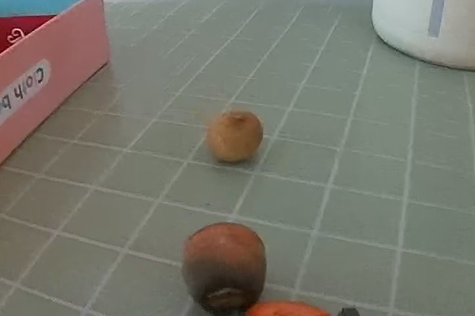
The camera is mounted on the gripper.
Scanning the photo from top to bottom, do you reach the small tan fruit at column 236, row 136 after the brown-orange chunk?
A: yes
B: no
B

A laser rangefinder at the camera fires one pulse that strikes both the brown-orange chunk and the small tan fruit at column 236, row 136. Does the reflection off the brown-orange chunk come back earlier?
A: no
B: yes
B

